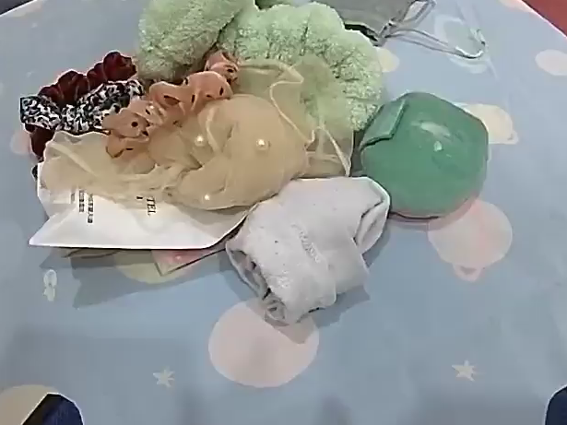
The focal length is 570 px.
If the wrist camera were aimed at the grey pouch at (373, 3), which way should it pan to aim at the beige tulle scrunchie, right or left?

left

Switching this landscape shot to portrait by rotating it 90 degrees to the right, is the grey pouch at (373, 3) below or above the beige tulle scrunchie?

below

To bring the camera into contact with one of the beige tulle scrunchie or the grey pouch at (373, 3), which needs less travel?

the beige tulle scrunchie

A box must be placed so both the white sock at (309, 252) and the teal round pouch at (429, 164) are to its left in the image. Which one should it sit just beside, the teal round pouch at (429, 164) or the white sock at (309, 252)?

the teal round pouch

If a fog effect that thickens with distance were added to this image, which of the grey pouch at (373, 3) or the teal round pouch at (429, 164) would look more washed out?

the grey pouch

